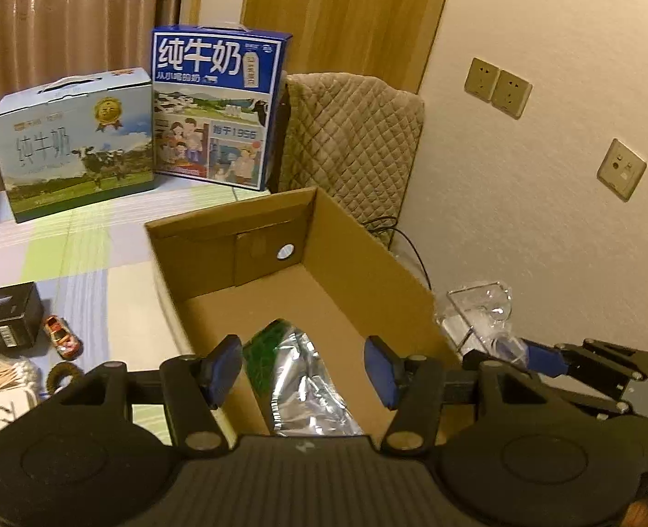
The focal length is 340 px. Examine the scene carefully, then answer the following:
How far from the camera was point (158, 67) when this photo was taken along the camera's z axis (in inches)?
17.87

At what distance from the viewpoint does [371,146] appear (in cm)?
79.9

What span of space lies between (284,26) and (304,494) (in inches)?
28.01

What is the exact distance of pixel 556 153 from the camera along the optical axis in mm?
564

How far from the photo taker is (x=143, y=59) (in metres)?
1.018

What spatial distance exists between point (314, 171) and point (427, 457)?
73.3 cm

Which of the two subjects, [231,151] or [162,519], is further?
[231,151]

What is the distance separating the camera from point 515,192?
2.211 ft

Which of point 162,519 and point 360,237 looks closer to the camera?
point 162,519

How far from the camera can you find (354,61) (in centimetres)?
67.8

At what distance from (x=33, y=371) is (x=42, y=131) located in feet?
1.135

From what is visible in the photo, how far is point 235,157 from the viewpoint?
1.861ft

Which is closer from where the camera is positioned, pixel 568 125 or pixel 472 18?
pixel 568 125

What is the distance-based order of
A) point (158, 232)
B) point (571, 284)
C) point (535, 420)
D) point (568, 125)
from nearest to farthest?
point (535, 420), point (158, 232), point (568, 125), point (571, 284)

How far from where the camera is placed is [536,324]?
682 mm

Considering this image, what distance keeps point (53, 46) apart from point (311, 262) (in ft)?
4.443

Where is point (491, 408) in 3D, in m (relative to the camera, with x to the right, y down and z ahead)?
(0.040, 0.034, 0.070)

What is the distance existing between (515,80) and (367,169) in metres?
0.430

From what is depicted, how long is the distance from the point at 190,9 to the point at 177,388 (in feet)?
3.335

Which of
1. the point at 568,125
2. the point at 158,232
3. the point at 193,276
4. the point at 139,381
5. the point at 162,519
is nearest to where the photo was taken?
the point at 162,519

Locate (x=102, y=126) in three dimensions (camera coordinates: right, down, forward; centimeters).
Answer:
(-33.8, -21.1, 41.9)

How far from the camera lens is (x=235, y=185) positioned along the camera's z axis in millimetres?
606

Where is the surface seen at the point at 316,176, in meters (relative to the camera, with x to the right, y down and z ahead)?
(-0.015, -0.195, 0.761)
